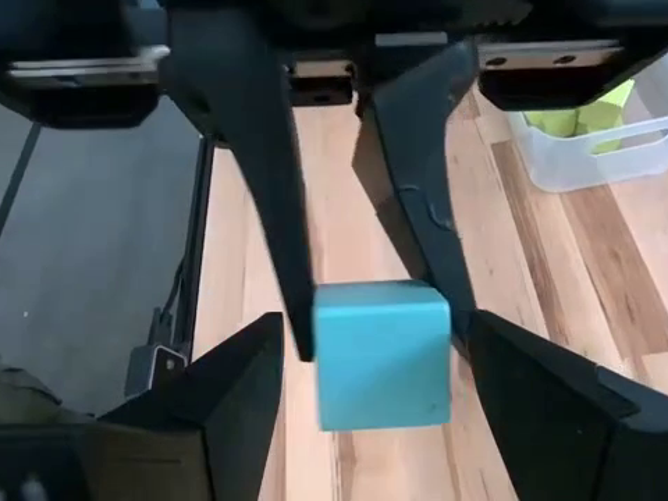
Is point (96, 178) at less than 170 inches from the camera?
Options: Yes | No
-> Yes
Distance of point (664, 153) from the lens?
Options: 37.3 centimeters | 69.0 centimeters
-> 37.3 centimeters
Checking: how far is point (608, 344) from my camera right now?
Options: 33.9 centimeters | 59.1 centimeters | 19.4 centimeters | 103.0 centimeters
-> 33.9 centimeters
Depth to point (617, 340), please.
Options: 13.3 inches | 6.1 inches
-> 13.3 inches
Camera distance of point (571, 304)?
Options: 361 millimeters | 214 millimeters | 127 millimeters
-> 361 millimeters
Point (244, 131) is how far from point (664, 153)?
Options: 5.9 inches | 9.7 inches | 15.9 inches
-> 15.9 inches
